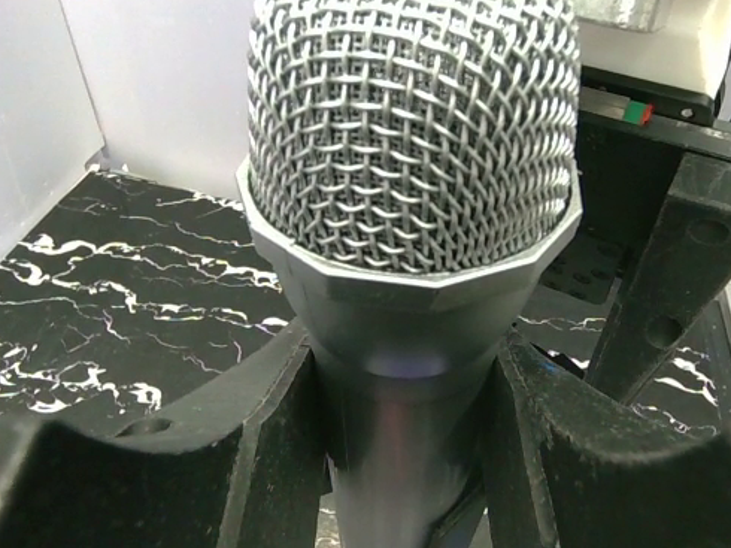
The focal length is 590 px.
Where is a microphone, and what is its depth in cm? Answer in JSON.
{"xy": [408, 176], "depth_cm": 6.5}
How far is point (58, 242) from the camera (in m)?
0.593
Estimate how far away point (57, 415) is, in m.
0.466
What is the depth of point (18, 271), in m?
0.562
